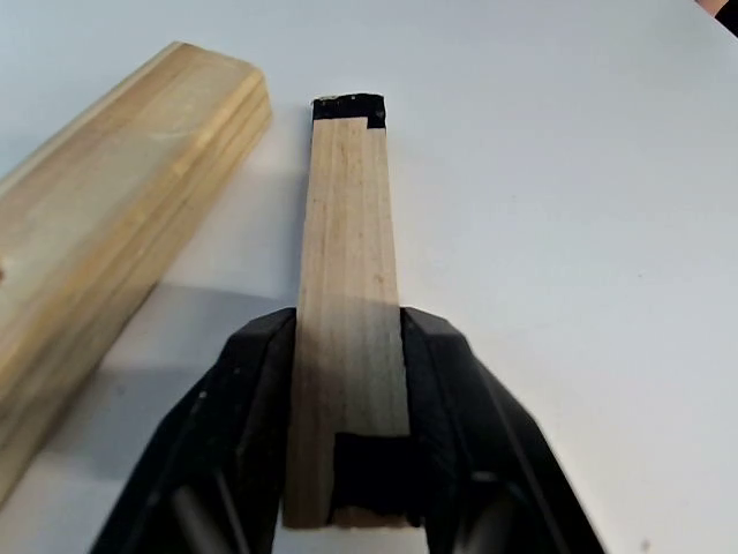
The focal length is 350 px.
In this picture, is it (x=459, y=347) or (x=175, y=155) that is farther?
(x=175, y=155)

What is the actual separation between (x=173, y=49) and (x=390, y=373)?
0.480 ft

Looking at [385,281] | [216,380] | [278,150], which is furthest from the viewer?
[278,150]

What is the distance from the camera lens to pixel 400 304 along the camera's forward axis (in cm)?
10.3

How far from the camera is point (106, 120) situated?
11.0 cm

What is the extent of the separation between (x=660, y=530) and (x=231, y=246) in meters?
0.139

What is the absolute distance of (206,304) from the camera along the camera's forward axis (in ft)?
0.343

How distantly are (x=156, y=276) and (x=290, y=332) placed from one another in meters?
0.051

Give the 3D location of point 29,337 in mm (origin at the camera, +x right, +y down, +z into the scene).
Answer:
(-71, 9, 74)

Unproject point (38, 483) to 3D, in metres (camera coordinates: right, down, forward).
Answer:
(-0.075, 0.043, 0.080)

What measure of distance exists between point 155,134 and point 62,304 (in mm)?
59

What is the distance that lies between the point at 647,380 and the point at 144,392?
5.54 inches

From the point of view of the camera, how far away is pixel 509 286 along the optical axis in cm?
11.4

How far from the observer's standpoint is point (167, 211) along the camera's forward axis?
104mm

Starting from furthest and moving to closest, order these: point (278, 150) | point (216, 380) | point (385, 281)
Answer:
point (278, 150)
point (385, 281)
point (216, 380)

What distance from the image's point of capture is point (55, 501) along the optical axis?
0.257 feet

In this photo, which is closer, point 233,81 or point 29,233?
point 29,233

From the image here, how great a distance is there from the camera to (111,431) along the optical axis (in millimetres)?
86

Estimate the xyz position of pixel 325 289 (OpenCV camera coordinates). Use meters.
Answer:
(-0.011, -0.002, 0.099)

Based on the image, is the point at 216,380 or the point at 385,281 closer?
the point at 216,380

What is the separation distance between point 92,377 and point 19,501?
30 mm

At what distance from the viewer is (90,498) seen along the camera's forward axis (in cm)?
7.9

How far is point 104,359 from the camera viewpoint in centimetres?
9.5
